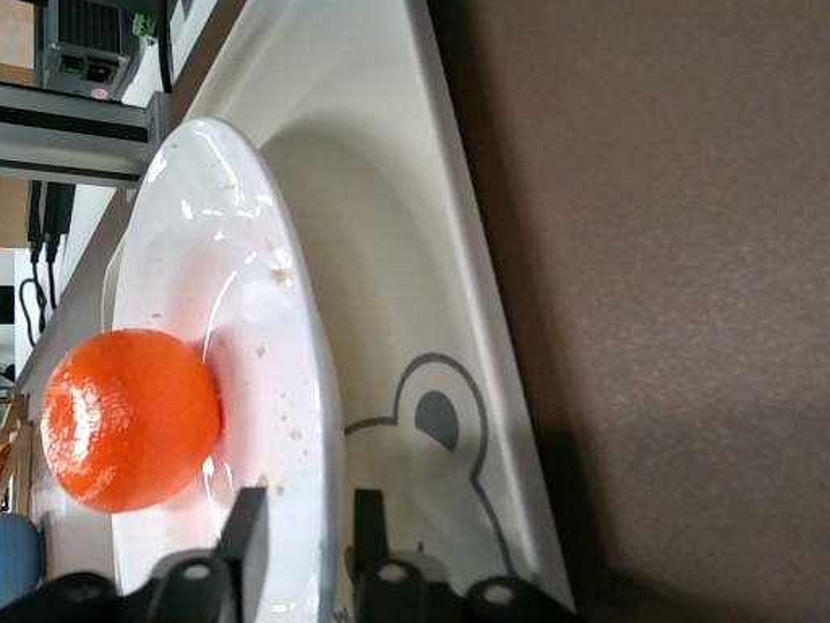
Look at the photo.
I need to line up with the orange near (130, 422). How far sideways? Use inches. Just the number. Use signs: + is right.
-2.8
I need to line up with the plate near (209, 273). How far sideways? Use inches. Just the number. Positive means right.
-1.9
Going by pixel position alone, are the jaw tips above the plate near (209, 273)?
No
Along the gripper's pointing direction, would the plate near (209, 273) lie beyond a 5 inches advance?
No
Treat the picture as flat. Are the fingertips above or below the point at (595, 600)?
Above
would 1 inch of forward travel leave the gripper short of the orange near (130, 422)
Yes
